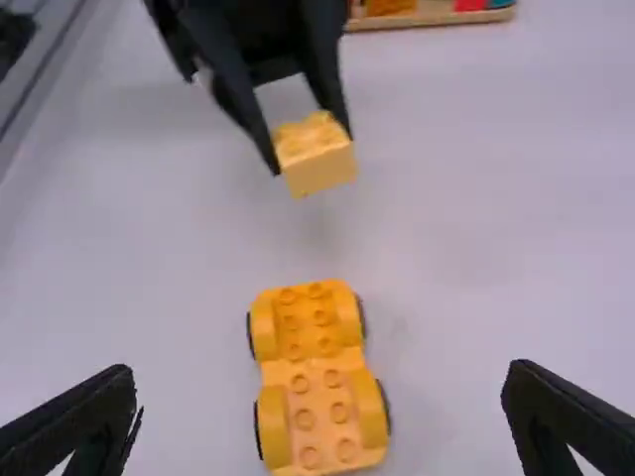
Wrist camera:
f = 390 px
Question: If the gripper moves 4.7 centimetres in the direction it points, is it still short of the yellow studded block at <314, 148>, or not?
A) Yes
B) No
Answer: A

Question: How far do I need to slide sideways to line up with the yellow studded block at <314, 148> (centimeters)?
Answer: left 0.3 centimetres

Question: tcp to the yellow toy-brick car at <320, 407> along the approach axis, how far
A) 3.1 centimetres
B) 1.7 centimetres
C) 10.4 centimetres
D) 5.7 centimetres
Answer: D

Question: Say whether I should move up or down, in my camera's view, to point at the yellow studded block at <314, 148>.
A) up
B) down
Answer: A

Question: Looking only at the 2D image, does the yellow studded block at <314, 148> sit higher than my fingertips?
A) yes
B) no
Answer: A

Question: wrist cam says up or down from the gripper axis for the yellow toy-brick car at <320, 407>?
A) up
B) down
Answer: B

